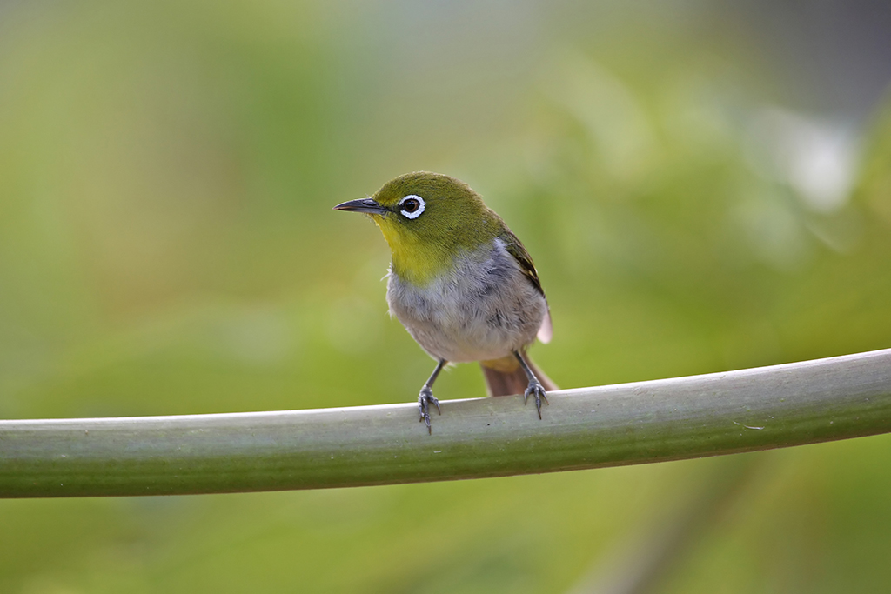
How far from the camera would you say the bird at (460, 283) is?
292 millimetres

